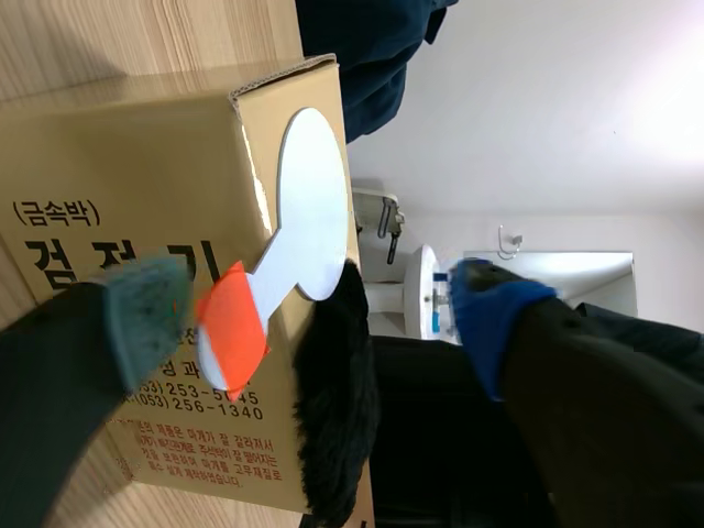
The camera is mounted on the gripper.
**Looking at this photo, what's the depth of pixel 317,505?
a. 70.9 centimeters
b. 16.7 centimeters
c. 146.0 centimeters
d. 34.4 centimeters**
b

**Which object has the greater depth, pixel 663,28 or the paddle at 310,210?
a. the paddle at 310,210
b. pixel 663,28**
b

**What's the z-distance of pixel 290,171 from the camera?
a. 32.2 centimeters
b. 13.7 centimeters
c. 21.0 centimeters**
b

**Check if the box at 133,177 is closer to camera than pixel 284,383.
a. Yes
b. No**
a

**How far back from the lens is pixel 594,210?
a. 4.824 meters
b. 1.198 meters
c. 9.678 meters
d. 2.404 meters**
d

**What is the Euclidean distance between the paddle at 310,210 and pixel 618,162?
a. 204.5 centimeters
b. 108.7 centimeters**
a

